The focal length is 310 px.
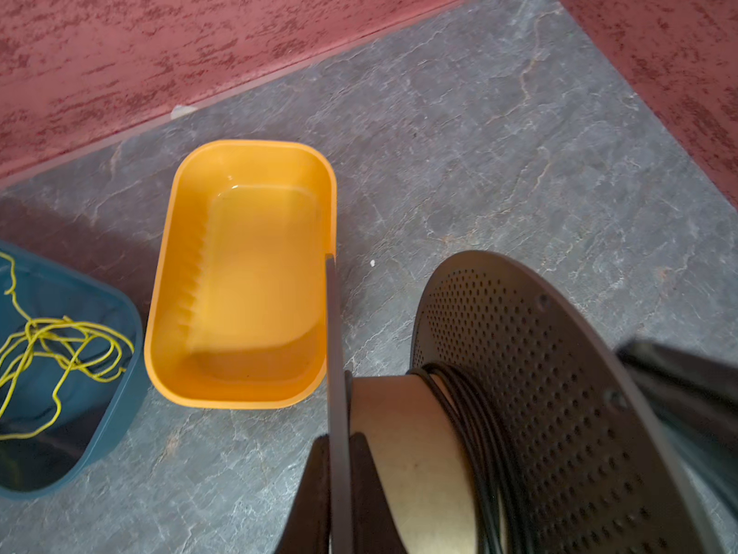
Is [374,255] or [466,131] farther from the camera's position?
[466,131]

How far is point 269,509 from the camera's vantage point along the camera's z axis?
291mm

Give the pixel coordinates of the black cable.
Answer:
(479,432)

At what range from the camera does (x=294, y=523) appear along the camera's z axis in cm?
6.3

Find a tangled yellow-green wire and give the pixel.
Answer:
(42,345)

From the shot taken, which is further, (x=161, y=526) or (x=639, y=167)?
(x=639, y=167)

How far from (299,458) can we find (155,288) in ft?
0.674

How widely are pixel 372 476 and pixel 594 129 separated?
536 millimetres

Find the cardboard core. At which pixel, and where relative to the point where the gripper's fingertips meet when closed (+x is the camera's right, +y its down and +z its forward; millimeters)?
(407,456), offset (23, 8, 17)

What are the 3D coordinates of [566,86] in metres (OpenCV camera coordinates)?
(0.276, -0.252, 0.469)

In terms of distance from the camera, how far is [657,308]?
0.396m

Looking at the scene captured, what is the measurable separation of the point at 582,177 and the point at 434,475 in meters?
0.448

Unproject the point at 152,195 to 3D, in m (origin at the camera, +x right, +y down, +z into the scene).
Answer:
(-0.265, -0.094, 0.355)

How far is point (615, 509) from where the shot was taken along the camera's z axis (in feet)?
0.253

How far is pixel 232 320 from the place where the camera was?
0.328m

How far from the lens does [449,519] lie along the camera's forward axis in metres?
0.104

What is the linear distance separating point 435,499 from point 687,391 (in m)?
0.072

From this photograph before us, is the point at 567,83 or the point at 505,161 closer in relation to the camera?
the point at 505,161

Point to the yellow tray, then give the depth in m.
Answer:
(167, 287), 0.278 m

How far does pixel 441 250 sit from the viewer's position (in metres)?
0.382

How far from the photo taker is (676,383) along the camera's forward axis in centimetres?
7.8
